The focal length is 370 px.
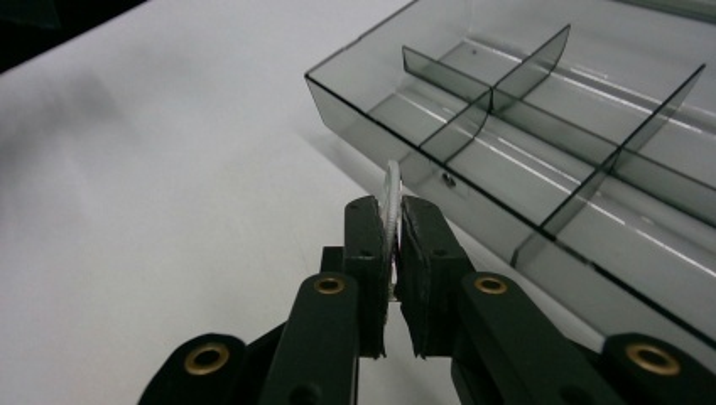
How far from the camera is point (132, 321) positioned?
168mm

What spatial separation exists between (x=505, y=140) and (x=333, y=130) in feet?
0.289

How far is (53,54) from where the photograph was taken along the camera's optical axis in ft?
1.189

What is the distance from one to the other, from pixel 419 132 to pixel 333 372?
16.4 centimetres

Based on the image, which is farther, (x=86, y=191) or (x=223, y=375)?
(x=86, y=191)

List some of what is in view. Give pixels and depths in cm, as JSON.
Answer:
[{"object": "box", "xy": [549, 169], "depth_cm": 16.5}]

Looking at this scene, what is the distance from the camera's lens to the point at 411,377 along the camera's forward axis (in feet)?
0.429

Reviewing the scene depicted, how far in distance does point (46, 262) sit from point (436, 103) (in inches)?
9.17

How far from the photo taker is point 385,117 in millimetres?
209

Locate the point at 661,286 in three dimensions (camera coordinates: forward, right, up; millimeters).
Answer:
(130, 108, -30)

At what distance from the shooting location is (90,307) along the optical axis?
0.177m

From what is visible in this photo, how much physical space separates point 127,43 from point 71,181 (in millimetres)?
175

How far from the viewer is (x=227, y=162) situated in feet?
0.712

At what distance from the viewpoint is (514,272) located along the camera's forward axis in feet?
0.471

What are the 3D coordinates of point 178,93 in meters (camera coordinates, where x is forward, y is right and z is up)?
(0.273, -0.134, 0.081)

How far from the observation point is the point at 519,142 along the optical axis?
175 mm

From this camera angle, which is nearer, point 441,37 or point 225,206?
point 225,206

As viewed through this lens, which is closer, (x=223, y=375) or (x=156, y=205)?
(x=223, y=375)
